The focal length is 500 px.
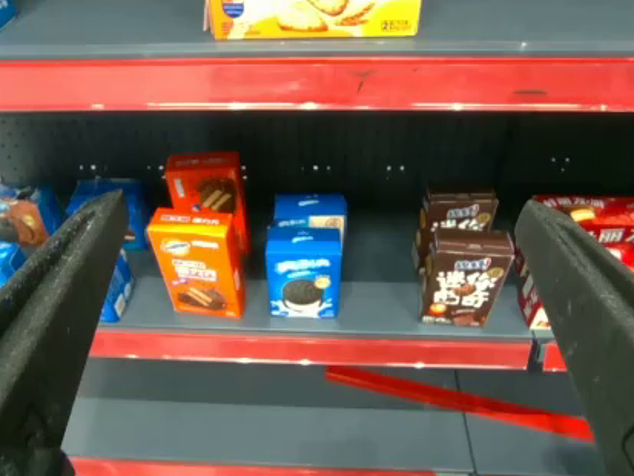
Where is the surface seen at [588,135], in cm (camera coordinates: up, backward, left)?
(14.7, -76.8, -39.0)

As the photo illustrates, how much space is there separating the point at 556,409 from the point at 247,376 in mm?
614

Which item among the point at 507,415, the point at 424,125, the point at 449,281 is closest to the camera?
the point at 449,281

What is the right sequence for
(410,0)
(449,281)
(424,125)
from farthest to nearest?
(424,125)
(449,281)
(410,0)

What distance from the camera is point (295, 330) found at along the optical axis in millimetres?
675

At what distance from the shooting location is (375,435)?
95.5 cm

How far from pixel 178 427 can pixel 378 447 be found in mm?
372

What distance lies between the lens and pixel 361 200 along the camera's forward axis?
86.1cm

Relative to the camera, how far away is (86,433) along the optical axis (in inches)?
36.00

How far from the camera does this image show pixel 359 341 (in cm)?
67.5

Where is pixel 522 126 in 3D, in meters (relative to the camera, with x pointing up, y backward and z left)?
(0.160, -0.758, -0.293)

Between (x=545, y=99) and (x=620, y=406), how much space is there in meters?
0.35

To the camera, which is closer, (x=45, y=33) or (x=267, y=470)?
(x=45, y=33)

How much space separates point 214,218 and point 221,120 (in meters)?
0.24

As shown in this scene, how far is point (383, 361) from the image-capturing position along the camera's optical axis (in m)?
0.70

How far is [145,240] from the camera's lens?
76.9 cm

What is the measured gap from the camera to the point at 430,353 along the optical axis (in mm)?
688

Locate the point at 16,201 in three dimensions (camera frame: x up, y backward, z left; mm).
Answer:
(53, -719, 445)

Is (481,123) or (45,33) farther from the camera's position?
(481,123)

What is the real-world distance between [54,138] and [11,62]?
440mm

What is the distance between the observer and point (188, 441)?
36.14 inches

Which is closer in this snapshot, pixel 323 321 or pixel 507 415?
pixel 323 321

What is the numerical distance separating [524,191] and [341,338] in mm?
397
